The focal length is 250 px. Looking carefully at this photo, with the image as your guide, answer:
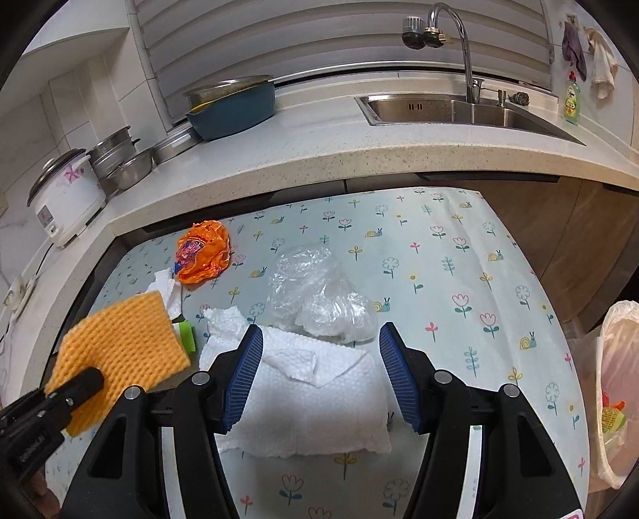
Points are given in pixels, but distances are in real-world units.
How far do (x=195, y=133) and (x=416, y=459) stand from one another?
33.48 inches

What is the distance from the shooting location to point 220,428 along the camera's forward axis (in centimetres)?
6.1

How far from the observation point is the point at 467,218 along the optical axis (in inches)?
10.11

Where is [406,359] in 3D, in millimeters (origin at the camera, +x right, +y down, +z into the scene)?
(33, 36, 88)

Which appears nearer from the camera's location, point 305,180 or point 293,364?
point 293,364

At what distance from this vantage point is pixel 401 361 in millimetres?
88

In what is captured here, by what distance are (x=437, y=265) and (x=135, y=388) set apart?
0.796 ft

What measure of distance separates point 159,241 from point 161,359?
33.3 cm

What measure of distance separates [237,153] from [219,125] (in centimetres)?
24.6

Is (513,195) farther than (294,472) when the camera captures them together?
Yes

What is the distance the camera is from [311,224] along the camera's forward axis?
0.308m

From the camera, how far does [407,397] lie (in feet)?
0.250

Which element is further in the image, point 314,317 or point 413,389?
point 314,317

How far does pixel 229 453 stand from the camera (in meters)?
0.137

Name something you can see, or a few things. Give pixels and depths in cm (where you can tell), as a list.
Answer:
- crumpled clear plastic bag [320, 292]
- stone counter [320, 148]: 32.0 cm
- white paper towel [320, 399]: 15.9 cm
- white-lined trash bin [615, 383]
- table [439, 280]: 20.7 cm

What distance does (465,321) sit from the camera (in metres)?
0.173

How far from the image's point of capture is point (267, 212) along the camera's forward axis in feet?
1.168

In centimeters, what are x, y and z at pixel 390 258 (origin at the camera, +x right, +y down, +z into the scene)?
(6.9, -0.9, 23.9)
